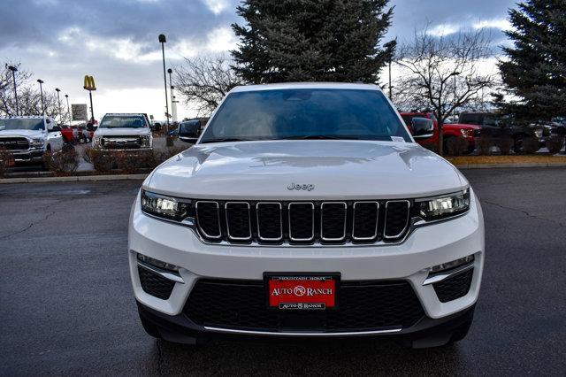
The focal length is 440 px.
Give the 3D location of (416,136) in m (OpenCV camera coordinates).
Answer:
(1.24, -0.48, 4.12)

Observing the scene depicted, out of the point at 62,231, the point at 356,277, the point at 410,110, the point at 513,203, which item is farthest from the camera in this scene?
the point at 410,110

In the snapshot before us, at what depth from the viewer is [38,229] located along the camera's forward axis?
647cm

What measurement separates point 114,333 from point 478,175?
1174 cm

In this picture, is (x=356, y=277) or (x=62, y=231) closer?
(x=356, y=277)

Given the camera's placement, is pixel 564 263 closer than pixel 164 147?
Yes

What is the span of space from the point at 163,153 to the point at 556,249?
11367 mm

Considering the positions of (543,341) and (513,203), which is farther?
(513,203)

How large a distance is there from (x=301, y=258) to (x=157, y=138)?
5435 centimetres

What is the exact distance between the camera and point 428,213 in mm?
2268

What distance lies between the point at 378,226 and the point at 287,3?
1551cm

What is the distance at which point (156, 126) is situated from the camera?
1700 cm

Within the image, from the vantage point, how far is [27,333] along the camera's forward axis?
10.3 feet

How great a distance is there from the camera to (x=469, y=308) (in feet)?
7.73

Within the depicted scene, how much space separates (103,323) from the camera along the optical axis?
10.7 ft

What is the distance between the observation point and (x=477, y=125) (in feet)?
64.5

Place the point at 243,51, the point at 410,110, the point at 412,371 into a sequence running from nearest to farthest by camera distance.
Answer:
the point at 412,371 → the point at 243,51 → the point at 410,110

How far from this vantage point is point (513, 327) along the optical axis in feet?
10.1

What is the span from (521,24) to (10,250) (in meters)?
22.9

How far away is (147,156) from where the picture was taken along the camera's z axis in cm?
1316

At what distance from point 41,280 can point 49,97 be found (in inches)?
2692

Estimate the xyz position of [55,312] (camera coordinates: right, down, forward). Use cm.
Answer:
(-179, 98, 348)

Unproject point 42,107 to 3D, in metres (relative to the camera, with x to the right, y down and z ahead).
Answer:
(-28.44, -9.58, 52.56)
